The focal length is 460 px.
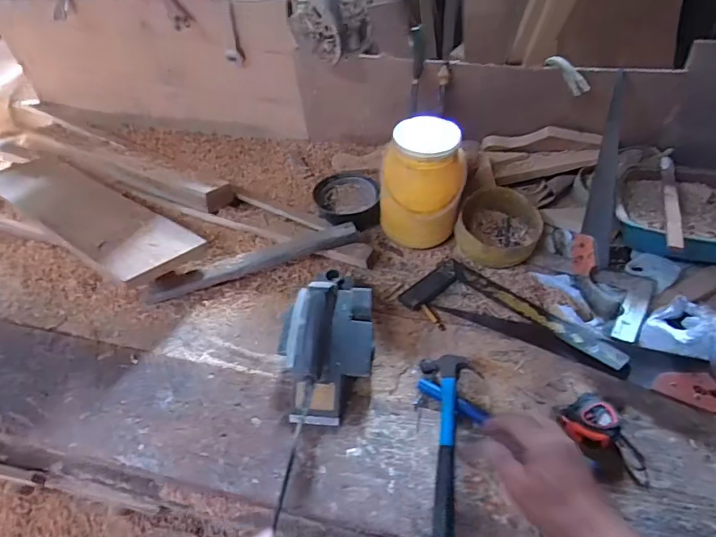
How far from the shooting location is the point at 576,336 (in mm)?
774

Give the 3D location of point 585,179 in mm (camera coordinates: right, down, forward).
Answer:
(474, -184, 958)

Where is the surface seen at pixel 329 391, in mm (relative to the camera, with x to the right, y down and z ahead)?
(-43, 187, 701)

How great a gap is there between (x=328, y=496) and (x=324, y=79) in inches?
33.84

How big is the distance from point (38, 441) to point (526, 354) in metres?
0.800

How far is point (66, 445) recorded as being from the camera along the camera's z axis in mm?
733

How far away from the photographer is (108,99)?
1.330m

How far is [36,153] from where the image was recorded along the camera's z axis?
121.6cm

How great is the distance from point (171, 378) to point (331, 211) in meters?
0.435

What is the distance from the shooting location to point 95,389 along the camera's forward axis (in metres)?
0.778

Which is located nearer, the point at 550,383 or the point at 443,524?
the point at 443,524

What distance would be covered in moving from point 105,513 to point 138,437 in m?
0.847

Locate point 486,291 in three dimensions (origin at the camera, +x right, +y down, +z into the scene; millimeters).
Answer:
(243, 44, 871)

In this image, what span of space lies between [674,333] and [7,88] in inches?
112.52

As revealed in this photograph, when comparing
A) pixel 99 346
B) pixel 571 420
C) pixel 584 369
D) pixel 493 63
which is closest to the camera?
pixel 571 420

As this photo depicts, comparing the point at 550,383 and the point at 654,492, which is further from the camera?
the point at 550,383

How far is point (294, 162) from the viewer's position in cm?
116.7

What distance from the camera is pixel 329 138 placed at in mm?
1198

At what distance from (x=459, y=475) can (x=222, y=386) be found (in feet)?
1.307

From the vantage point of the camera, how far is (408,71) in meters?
0.986

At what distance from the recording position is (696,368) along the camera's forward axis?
702 millimetres

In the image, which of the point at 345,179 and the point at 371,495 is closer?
the point at 371,495

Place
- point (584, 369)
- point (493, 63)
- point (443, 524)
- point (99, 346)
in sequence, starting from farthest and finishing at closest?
1. point (493, 63)
2. point (99, 346)
3. point (584, 369)
4. point (443, 524)
